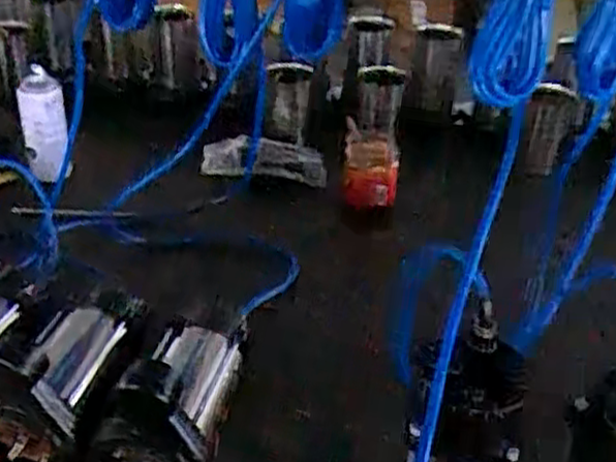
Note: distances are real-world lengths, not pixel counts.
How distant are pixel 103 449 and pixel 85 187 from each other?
772 millimetres

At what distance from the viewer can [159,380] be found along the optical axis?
68.3cm

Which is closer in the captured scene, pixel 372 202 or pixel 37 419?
pixel 37 419

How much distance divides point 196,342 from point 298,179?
1.588 feet

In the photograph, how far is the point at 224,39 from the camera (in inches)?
35.20

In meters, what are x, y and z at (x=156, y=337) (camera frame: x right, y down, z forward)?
(-0.164, 0.115, 0.850)

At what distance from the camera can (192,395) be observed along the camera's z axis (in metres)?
0.79

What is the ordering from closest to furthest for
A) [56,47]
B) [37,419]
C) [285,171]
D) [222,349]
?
[37,419]
[222,349]
[285,171]
[56,47]

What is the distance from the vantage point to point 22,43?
1.40 meters

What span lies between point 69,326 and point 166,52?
74.7 centimetres

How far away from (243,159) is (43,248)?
0.37 metres

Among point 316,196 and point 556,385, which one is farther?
point 316,196

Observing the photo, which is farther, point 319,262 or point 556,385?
point 319,262

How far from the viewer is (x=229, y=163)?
127.1cm

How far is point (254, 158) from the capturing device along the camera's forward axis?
4.141 ft

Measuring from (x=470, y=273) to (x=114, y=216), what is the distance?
28.85 inches

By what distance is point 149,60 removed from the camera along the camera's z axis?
1.44 meters

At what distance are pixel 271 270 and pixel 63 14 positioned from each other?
0.67 meters

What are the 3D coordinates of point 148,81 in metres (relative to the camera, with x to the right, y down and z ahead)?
(-0.299, -0.280, 1.465)

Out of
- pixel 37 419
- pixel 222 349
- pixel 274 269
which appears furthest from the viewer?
pixel 274 269

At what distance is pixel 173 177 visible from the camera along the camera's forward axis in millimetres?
1229

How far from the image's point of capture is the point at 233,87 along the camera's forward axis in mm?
1294

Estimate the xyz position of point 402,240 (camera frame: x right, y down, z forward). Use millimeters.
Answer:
(134, 13, 1111)
